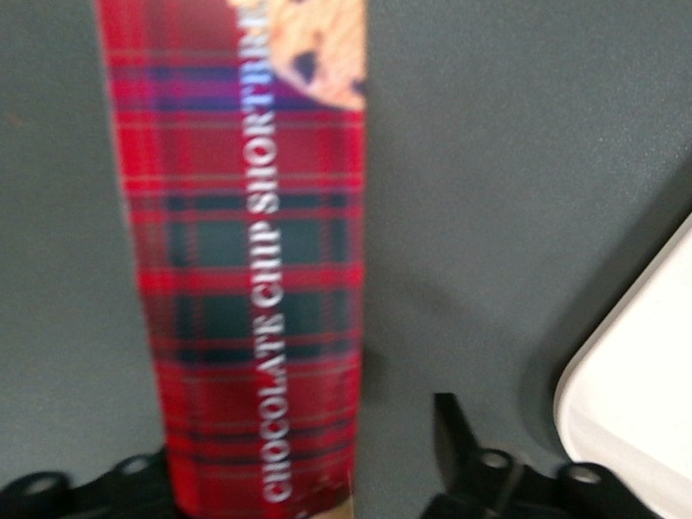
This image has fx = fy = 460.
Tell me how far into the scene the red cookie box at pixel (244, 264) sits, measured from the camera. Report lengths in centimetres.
~8.7 cm.

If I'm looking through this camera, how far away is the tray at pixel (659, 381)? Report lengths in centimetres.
~17.4 cm.

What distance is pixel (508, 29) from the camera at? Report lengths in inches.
~5.6 in.

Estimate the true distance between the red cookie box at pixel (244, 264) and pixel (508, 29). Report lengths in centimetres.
~11.7 cm.

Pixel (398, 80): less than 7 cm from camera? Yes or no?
No.

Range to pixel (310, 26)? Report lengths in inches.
~3.2 in.

